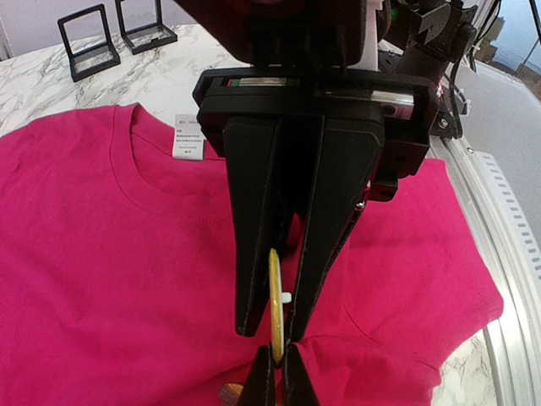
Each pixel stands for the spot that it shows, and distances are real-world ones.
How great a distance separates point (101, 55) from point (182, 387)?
0.422 m

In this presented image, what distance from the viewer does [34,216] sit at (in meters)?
0.173

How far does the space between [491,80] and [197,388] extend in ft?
2.325

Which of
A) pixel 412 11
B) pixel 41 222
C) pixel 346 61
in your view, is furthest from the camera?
pixel 41 222

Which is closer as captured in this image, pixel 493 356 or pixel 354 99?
pixel 354 99

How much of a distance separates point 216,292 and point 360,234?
0.106m

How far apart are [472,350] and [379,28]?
0.215 m

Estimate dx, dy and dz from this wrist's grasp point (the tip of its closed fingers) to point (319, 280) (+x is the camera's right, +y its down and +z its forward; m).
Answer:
(0.013, -0.030, -0.002)

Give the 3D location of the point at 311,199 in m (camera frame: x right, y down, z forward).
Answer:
(0.011, -0.003, 0.091)

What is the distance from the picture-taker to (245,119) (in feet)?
0.334

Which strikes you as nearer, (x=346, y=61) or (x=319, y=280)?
(x=346, y=61)

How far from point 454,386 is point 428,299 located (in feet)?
0.225

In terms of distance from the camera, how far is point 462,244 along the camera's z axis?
206mm

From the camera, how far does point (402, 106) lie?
3.68 inches

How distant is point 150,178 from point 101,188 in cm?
4.3

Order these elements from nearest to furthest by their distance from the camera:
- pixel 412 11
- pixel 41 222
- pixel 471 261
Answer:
pixel 412 11 → pixel 41 222 → pixel 471 261

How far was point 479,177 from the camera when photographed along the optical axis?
0.867 feet

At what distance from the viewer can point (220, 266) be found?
17.0cm

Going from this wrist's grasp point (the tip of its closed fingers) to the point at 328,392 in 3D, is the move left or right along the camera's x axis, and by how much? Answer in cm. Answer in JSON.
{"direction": "right", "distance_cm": 2.7}

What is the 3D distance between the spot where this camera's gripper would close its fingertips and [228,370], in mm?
61

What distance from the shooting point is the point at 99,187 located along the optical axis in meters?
0.194

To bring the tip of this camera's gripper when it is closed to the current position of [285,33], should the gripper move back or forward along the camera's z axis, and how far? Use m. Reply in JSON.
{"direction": "back", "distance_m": 0.037}

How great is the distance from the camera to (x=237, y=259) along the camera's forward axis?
0.319 feet

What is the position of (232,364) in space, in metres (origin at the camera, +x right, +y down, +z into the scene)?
(-0.023, 0.084, 0.138)

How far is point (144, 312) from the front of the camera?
5.93 inches

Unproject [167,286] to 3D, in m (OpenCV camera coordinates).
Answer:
(-0.066, 0.047, 0.161)
